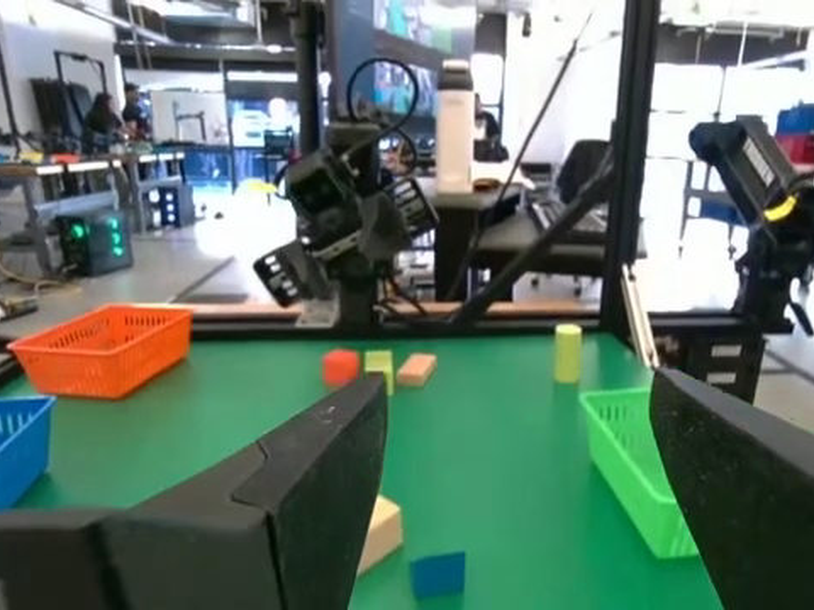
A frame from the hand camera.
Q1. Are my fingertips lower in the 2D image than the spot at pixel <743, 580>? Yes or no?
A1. no

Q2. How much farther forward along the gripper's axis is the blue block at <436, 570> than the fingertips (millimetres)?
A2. 154 mm

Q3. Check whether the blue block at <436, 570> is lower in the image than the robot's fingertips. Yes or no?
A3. yes

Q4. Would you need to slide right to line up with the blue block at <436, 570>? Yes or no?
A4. no

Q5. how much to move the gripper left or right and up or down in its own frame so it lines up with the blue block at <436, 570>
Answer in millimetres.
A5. 30 mm left; 198 mm down

